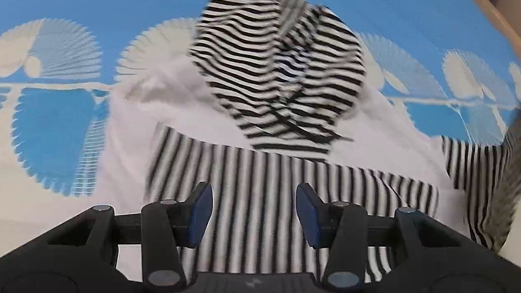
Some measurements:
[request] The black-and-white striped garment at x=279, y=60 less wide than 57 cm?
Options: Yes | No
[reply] Yes
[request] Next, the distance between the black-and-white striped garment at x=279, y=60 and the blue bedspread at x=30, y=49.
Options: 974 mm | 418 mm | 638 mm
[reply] 418 mm
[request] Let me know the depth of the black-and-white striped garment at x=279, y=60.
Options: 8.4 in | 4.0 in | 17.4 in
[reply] 17.4 in
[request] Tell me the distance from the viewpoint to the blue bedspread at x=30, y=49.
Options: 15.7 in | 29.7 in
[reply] 15.7 in
